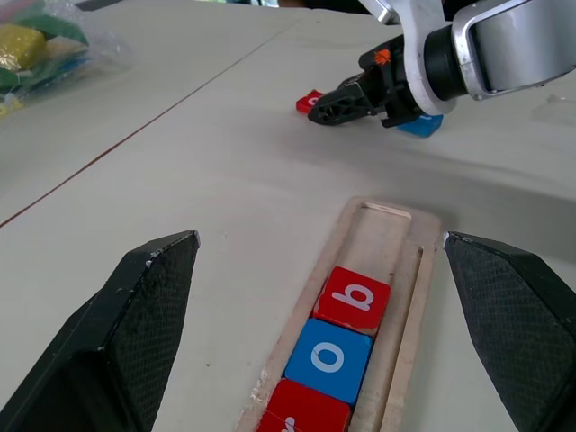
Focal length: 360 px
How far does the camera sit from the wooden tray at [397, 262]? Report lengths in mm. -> Approximately 196 millimetres.
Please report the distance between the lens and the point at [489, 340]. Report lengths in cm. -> Roughly 8.1 centimetres.
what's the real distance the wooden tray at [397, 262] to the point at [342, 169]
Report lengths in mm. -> About 95 millimetres.
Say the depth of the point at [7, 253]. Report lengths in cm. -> Close to 20.6 centimetres.
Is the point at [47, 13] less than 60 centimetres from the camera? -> Yes.
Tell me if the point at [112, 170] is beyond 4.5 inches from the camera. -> Yes.
